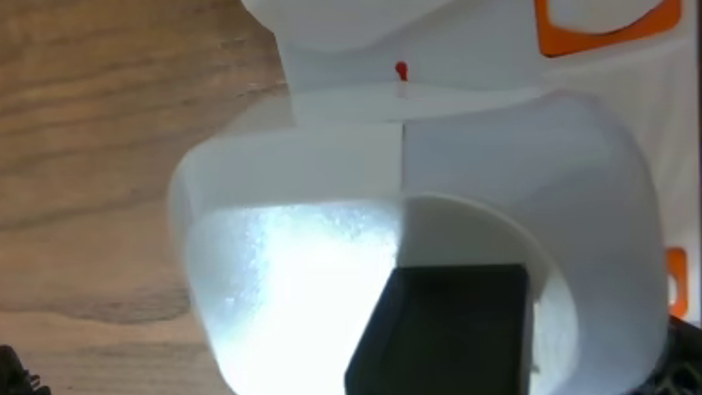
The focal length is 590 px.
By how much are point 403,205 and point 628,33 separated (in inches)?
1.86

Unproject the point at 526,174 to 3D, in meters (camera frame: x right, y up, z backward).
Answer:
(0.021, 0.003, -0.071)

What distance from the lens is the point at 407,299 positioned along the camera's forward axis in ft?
0.224

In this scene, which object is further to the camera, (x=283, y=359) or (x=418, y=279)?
(x=283, y=359)

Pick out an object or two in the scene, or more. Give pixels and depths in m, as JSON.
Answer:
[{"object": "black plug", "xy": [443, 365], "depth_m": 0.058}]

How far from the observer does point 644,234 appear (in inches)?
2.83

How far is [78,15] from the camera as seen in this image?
13.5 centimetres

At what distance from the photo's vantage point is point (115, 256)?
6.60 inches

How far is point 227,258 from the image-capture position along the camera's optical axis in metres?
0.083

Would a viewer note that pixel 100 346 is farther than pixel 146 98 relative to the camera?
Yes

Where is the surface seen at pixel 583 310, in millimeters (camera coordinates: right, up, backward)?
(27, -13, -72)

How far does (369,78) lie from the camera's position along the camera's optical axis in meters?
0.099

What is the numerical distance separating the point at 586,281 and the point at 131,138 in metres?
0.116

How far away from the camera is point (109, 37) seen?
136mm

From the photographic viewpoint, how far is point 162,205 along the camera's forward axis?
0.155 meters

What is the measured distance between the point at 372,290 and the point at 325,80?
0.130 ft

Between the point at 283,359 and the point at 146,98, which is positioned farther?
the point at 146,98

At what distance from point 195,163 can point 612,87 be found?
0.213ft
